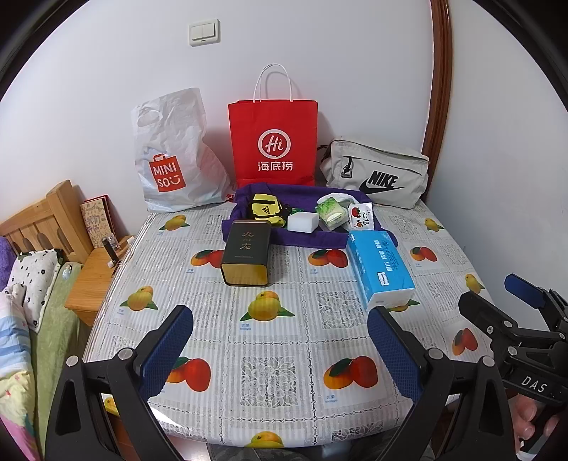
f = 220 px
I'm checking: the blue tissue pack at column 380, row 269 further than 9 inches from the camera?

yes

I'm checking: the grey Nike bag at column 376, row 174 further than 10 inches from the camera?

yes

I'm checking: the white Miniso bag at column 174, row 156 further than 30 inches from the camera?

no

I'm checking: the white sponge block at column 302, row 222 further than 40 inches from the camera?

no

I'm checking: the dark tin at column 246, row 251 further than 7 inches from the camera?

yes

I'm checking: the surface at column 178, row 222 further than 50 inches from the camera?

no

